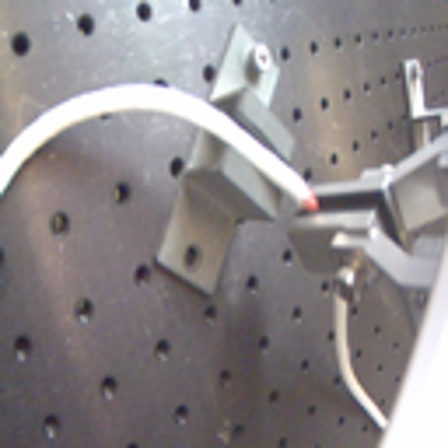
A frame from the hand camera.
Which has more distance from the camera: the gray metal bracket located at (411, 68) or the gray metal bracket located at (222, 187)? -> gray metal bracket located at (411, 68)
